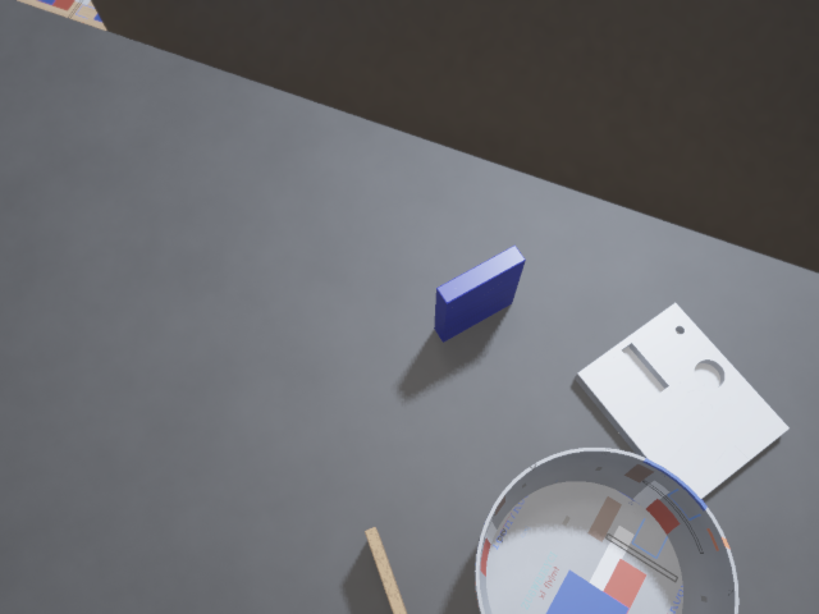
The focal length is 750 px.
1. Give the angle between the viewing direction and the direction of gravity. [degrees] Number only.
22
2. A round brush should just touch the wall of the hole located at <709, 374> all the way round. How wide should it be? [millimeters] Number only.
26
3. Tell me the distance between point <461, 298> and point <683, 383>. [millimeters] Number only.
205
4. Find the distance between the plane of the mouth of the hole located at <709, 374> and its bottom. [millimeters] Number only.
11
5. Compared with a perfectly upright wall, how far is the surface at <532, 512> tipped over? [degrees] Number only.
90
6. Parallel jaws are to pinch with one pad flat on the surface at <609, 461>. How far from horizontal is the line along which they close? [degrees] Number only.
5
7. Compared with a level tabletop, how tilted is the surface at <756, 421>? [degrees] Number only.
0
